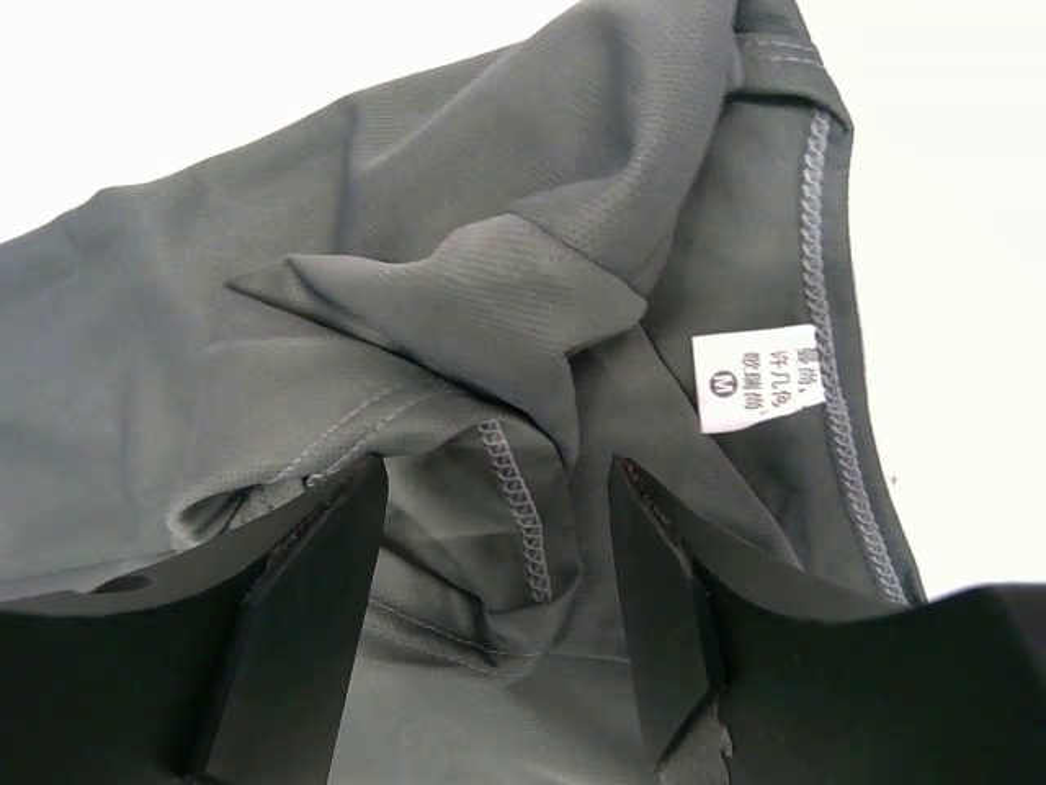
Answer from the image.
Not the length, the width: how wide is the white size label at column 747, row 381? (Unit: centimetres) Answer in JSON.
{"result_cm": 3.0}
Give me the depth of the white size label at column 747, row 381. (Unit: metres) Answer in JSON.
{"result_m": 0.163}
